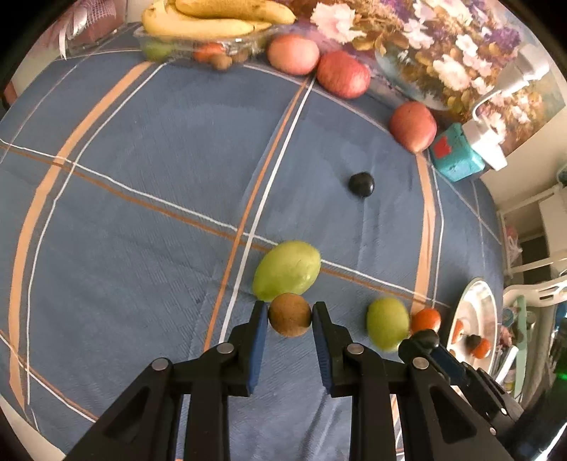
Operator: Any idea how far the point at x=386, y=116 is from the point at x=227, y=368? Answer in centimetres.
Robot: 39 cm
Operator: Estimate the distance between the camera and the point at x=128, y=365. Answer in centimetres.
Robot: 12 cm
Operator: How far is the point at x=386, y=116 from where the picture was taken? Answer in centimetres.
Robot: 28 cm
